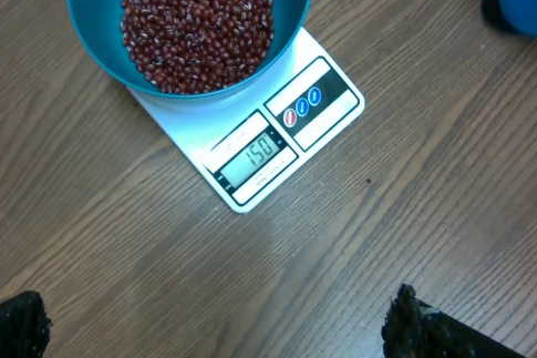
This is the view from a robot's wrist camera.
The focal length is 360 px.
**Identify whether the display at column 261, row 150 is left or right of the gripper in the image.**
right

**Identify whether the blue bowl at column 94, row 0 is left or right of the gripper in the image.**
left

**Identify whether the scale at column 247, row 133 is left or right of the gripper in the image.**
right

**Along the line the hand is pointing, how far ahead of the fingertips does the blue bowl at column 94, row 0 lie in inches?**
approximately 9.1 in

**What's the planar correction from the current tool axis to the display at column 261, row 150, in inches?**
right by 1.4 in, down by 1.5 in

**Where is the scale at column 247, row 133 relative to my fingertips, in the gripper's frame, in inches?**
right by 0.9 in, down by 1.0 in, forward by 9.1 in

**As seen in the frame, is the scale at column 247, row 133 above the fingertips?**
yes

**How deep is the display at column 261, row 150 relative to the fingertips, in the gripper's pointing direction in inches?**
approximately 8.9 in

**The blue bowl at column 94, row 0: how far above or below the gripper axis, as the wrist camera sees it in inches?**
up by 3.1 in

